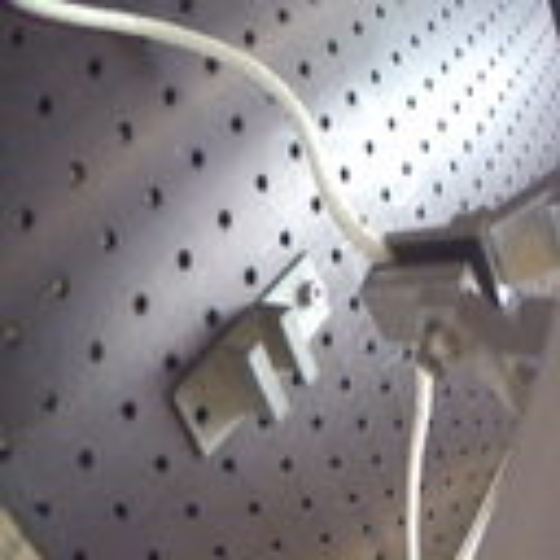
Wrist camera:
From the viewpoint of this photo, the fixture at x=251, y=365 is 188 mm away.
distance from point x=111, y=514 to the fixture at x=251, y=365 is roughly 80 mm
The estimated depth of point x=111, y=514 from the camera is 182 mm.
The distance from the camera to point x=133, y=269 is 186 mm.
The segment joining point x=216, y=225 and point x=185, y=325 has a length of 37 mm.
